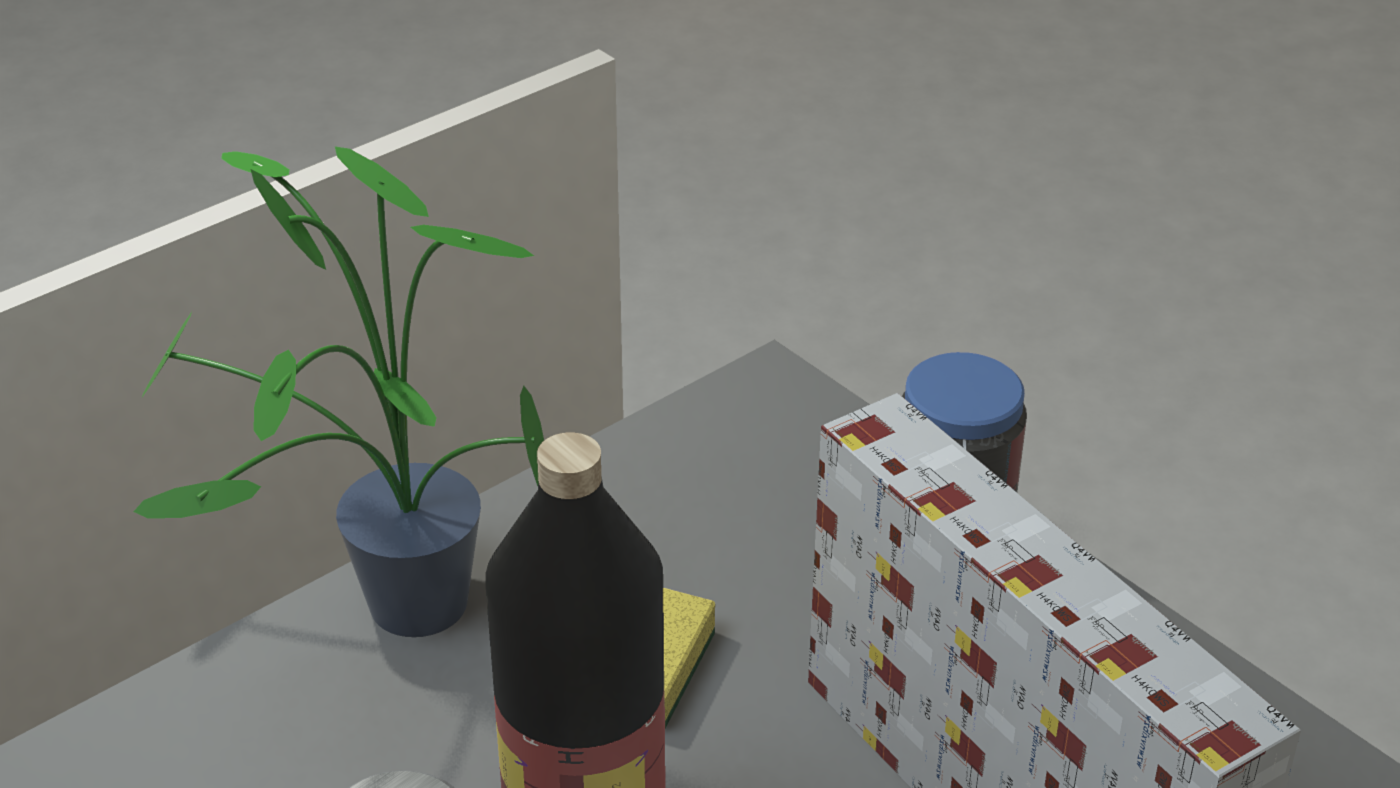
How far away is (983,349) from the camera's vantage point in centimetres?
265.7

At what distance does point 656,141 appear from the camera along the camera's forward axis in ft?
9.971

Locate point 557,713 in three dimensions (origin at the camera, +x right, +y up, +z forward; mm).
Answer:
(-70, -158, 1056)

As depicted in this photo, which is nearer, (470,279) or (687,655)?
(687,655)

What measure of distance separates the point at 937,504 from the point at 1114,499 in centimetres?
134.2

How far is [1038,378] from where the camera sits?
2.612 m

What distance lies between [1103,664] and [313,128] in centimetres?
221.1

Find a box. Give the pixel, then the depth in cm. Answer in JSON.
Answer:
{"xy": [1005, 635], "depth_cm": 110.6}

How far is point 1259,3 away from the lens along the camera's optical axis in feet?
11.061

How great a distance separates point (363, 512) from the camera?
1322 millimetres

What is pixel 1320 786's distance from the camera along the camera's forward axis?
125.6 cm

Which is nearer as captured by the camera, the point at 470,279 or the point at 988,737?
the point at 988,737

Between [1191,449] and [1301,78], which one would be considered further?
[1301,78]

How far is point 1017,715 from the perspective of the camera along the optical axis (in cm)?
112.4

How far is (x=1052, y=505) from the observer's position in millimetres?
2427

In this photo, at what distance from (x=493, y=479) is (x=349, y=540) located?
0.473m

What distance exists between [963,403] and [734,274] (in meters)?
1.447

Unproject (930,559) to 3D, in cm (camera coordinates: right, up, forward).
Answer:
(12.3, -8.8, 114.3)
